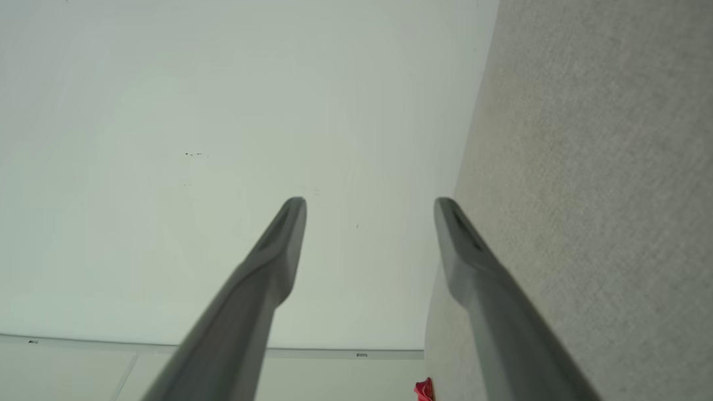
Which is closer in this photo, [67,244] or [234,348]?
[234,348]

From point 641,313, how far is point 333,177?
594mm

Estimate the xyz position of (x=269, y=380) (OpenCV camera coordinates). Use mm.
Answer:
(-290, 595, 1088)

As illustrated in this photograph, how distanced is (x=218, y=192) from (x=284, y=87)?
30.7cm

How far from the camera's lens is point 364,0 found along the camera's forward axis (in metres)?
0.486

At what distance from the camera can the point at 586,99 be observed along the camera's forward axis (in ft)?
0.589

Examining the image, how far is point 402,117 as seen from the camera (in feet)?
1.986

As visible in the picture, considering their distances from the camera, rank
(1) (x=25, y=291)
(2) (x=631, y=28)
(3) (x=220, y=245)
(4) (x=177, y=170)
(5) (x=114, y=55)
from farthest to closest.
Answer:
(1) (x=25, y=291)
(3) (x=220, y=245)
(4) (x=177, y=170)
(5) (x=114, y=55)
(2) (x=631, y=28)

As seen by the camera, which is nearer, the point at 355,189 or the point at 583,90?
the point at 583,90

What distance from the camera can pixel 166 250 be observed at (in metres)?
0.873

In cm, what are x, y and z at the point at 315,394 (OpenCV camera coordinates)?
(-13.6, 63.7, 107.8)

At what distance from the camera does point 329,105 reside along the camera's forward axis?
1.960ft

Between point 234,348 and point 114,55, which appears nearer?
point 234,348

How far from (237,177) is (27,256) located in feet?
2.420

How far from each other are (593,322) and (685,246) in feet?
0.236

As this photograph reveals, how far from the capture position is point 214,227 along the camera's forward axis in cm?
81.3

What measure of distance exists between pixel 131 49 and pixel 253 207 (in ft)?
1.253

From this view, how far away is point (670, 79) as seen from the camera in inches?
5.09

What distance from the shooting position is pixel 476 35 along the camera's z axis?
1.669 feet

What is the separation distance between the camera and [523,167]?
0.255 metres

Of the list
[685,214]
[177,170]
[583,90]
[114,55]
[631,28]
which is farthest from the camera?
[177,170]

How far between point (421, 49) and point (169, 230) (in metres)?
0.732

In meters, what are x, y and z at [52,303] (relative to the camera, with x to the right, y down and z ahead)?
(-0.985, 0.333, 1.041)
